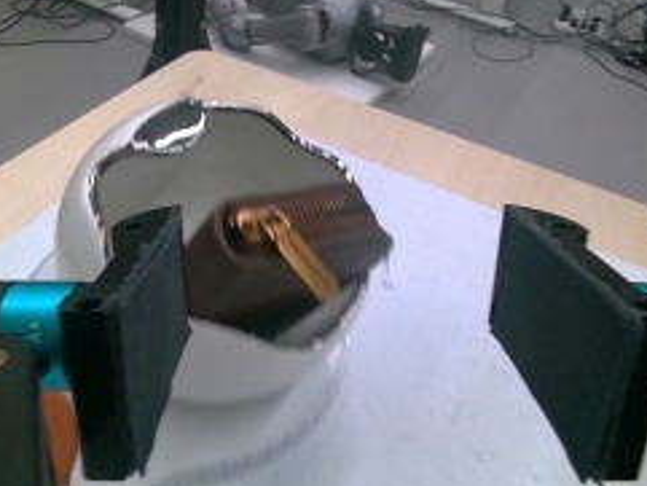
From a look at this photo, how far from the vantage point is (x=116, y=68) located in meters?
1.726

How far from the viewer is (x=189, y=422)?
0.257m

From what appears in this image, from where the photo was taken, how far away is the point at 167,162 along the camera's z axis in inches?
8.83

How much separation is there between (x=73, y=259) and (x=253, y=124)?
0.289 ft

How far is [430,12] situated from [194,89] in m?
2.352

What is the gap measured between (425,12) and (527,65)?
53.9 centimetres

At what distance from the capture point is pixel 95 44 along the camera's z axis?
1.826 meters

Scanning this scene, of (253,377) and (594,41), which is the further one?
(594,41)

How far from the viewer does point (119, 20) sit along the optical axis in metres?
1.930

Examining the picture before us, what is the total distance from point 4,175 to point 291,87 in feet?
0.860

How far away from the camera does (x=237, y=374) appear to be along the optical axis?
21.6 centimetres

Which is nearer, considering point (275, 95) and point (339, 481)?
point (339, 481)

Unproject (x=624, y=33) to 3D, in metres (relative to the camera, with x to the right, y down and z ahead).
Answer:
(1.331, -0.932, 2.656)

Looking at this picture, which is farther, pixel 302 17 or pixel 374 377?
pixel 302 17

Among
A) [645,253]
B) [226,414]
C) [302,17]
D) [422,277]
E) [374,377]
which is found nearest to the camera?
[226,414]

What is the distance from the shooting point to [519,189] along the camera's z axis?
0.466m

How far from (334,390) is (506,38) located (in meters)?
2.552

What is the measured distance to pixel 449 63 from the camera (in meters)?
2.229

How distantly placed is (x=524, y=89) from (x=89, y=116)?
1.977m

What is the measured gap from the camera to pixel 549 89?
7.190 ft

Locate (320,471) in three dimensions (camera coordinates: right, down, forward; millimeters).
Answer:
(-2, 105, 267)

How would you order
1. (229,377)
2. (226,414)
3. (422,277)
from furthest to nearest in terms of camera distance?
(422,277), (226,414), (229,377)

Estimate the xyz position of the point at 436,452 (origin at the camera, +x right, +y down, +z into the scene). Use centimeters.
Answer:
(5.4, 10.2, 28.6)
